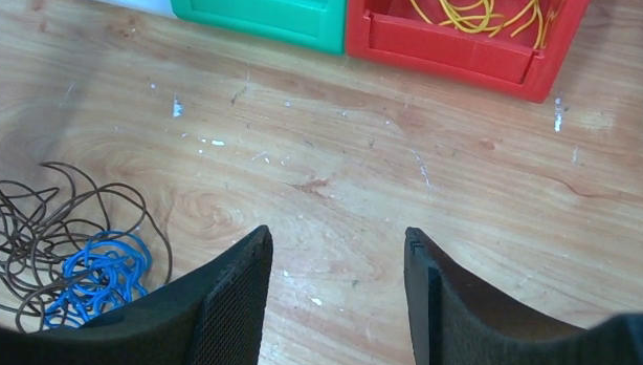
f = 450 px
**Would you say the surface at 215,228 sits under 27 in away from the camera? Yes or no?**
Yes.

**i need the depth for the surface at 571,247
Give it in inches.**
9.7

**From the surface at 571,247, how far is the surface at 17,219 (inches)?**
14.6

